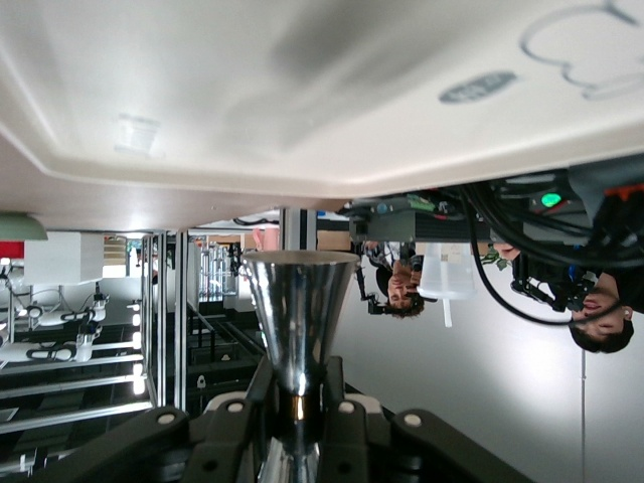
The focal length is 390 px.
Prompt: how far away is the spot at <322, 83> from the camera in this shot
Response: 12.5 centimeters, roughly.

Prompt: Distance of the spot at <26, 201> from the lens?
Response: Roughly 53.6 centimeters.

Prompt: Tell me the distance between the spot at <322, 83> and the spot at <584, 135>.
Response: It comes to 12.1 centimeters.

